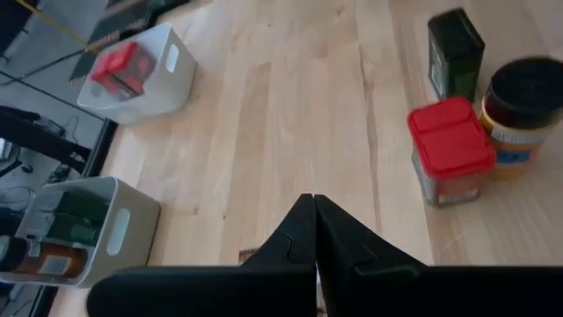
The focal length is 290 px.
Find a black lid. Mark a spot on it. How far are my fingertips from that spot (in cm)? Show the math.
Where the fingertips would meet: pixel (310, 211), depth: about 11.0 cm
Black lid: pixel (14, 259), depth: about 36.2 cm
Ahead = object depth - fingertip depth = 36.2 - 11.0 = 25.2 cm
Right of the fingertips: about -35.5 cm
Down from the fingertips: about 10.6 cm
Total distance = sqrt(ahead^2 + right^2 + down^2) = sqrt(25.2^2 + (-35.5)^2 + 10.6^2) = 44.8 cm
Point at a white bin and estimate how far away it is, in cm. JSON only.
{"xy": [167, 86], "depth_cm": 47.2}
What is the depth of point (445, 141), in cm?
21.4
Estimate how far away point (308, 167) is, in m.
0.351
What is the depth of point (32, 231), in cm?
38.9
